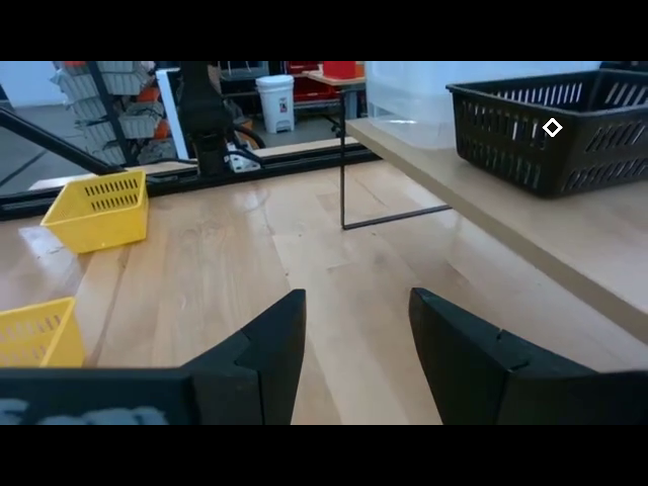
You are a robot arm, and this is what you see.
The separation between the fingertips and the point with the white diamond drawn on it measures fifteen centimetres.
